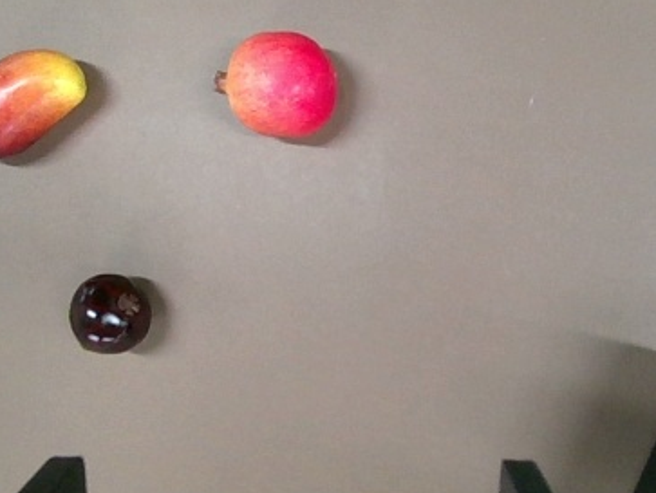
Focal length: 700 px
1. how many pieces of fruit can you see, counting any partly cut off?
There are three pieces of fruit.
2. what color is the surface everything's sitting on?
The surface is a plain grey.
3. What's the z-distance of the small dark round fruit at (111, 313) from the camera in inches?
20.4 inches.
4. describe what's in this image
A red and yellow mango-like fruit cut off at the left edge, a pinkish-red pomegranate and a shiny dark round fruit lie on a plain surface, with black gripper parts at the bottom.
